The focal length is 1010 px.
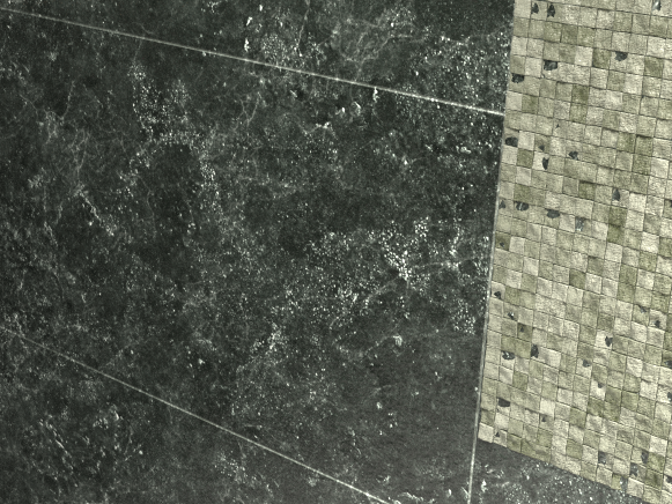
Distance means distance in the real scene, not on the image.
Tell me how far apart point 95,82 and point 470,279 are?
70 cm

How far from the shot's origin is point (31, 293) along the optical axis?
183cm

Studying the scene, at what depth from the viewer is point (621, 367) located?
1080 mm

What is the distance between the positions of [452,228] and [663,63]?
1.11 ft

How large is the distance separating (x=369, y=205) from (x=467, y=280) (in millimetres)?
167

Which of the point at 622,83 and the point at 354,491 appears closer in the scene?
the point at 622,83

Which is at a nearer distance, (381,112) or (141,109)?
(381,112)

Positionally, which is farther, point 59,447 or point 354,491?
point 59,447

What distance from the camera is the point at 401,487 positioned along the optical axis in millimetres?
1350

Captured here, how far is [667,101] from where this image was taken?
0.98 metres

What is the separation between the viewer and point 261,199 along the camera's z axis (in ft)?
4.64

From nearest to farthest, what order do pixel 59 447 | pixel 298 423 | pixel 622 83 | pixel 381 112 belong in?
pixel 622 83
pixel 381 112
pixel 298 423
pixel 59 447

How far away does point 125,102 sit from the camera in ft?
5.13

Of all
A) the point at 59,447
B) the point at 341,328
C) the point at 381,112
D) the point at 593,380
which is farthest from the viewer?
the point at 59,447

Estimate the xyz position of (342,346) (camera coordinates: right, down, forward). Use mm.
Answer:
(11, 125, 1369)

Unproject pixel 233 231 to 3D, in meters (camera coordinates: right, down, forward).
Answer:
(-0.14, -0.03, 1.47)

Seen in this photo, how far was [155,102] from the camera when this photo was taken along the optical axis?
1520mm

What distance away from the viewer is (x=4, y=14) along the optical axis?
5.63ft

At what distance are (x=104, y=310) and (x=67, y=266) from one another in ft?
0.34

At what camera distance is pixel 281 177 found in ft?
4.53

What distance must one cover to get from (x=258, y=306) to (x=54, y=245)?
1.49ft

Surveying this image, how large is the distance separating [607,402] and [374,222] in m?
0.38

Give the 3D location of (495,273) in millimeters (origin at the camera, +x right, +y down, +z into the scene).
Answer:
(185, 25, 1174)
